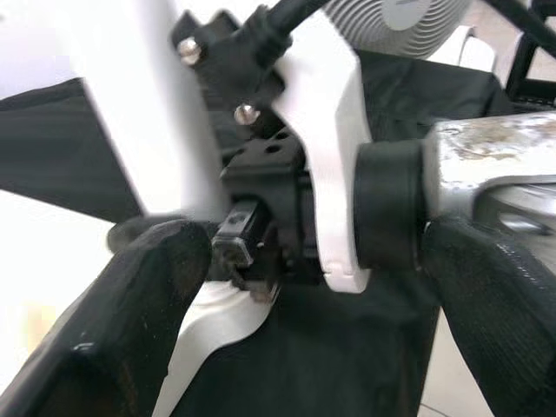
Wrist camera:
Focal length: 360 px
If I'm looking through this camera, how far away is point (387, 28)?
0.439 m.
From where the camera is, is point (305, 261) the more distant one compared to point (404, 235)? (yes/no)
Yes.
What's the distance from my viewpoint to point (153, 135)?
0.126 m.
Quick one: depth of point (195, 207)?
0.136 m.
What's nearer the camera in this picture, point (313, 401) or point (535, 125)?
Point (535, 125).
